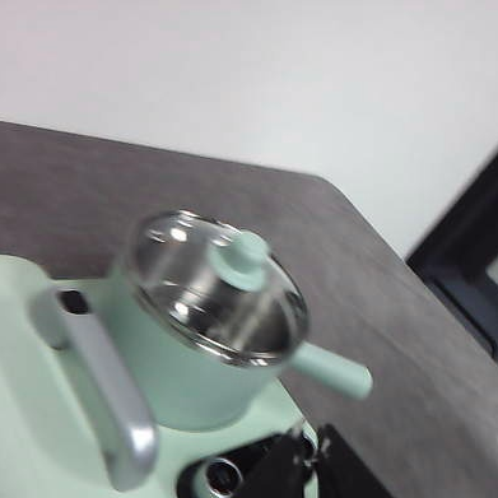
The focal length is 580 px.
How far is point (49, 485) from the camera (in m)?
0.320
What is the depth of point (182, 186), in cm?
82.4
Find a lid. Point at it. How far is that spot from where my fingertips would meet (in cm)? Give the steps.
Where the fingertips would meet: at (316, 445), depth: about 12.3 cm
Lid: at (206, 277), depth: about 42.3 cm
Ahead = object depth - fingertip depth = 42.3 - 12.3 = 30.0 cm
Right of the fingertips: about -7.8 cm
Down from the fingertips: about -5.1 cm
Distance = sqrt(ahead^2 + right^2 + down^2) = sqrt(30.0^2 + (-7.8)^2 + (-5.1)^2) = 31.4 cm
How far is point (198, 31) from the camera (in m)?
0.751
